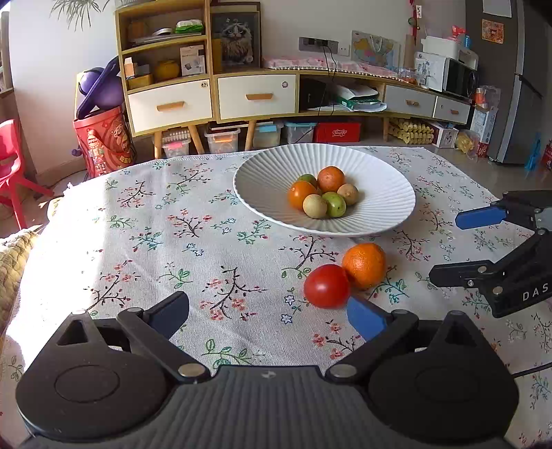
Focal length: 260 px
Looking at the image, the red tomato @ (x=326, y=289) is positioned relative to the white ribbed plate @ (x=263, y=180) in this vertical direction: down.
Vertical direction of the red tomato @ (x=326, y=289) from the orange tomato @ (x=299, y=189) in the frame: down
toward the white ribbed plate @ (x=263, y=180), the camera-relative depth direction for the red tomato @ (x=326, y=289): farther
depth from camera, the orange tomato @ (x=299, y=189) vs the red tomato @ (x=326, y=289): farther
